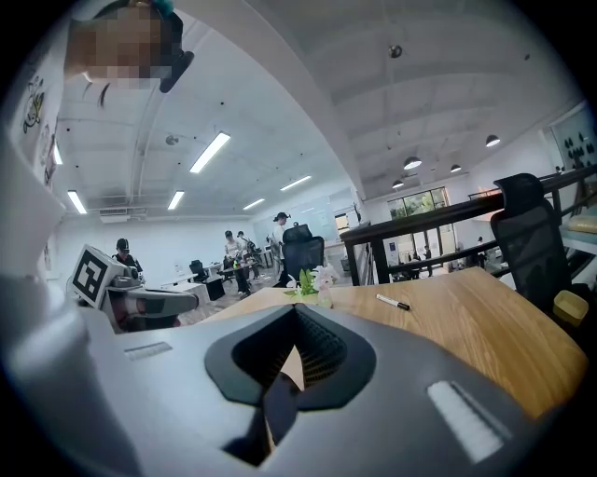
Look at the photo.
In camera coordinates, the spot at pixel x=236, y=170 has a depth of 12.9 feet.
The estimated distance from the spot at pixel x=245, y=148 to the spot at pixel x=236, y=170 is 3.2 feet.
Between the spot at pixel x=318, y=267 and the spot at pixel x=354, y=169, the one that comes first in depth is the spot at pixel x=318, y=267.
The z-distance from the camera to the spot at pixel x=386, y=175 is 16.8 feet.
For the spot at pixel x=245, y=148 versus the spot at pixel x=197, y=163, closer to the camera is the spot at pixel x=197, y=163.
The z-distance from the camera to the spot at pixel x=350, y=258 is 2.4 feet.
